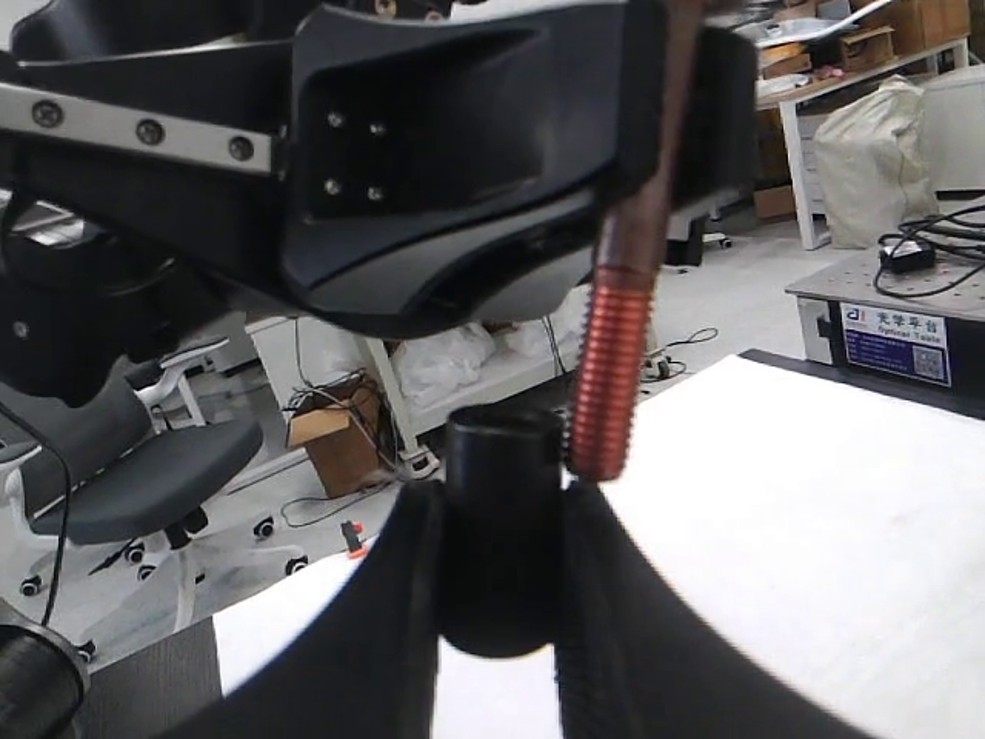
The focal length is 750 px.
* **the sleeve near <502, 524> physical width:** 0.016 m
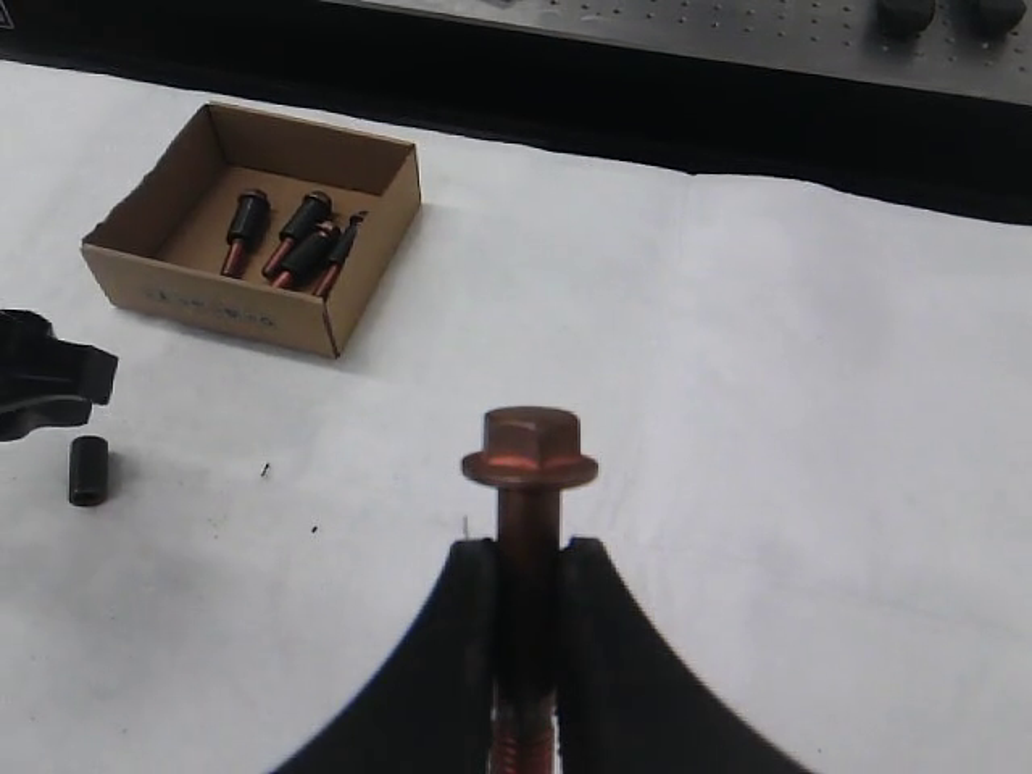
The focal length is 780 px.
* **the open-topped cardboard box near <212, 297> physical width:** 0.165 m
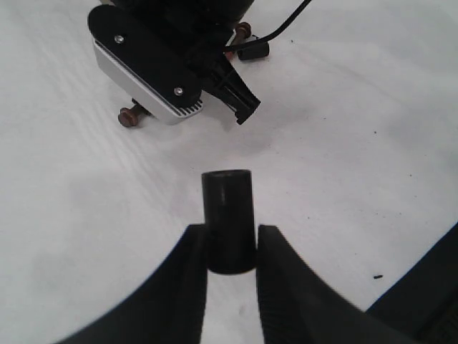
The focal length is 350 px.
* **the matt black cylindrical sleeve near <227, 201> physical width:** 0.017 m
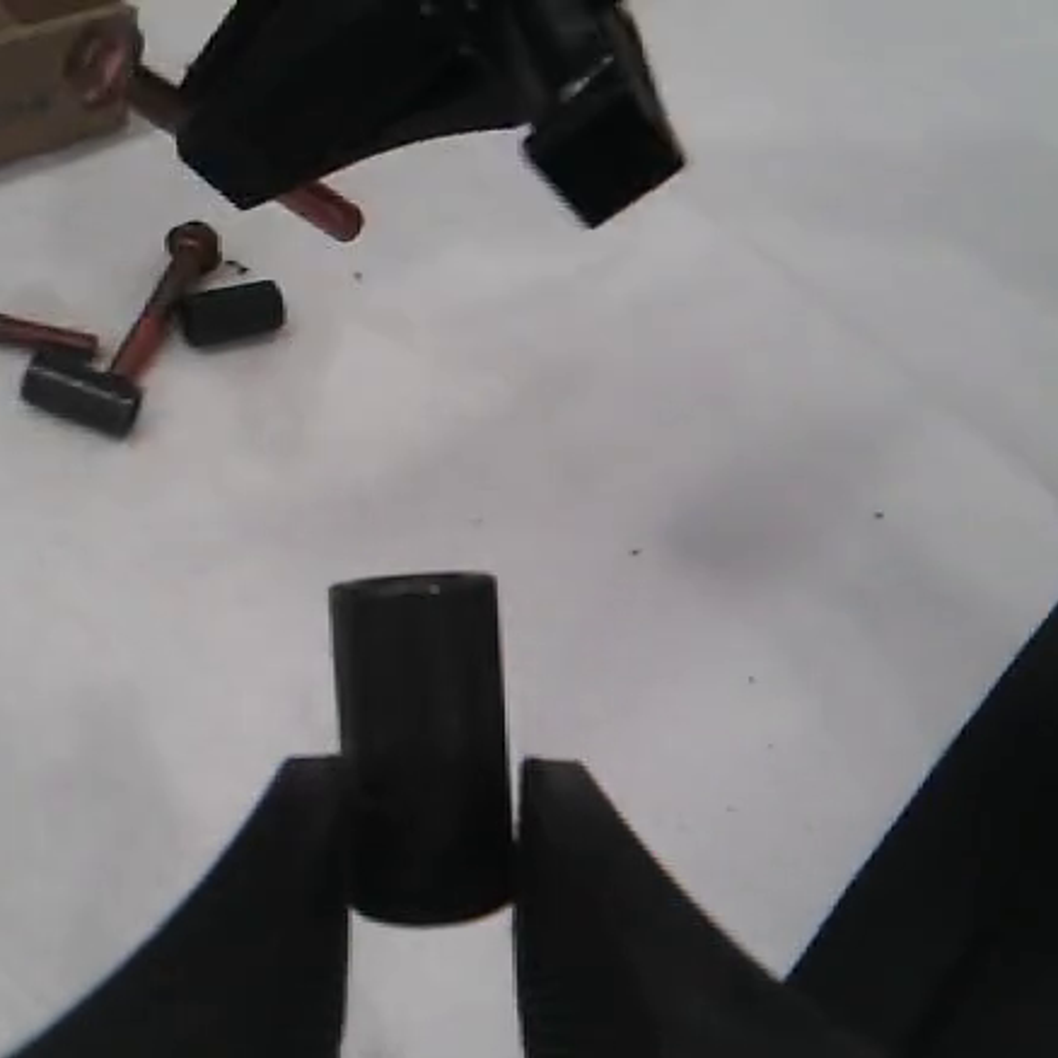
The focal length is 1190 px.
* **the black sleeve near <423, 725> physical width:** 0.017 m
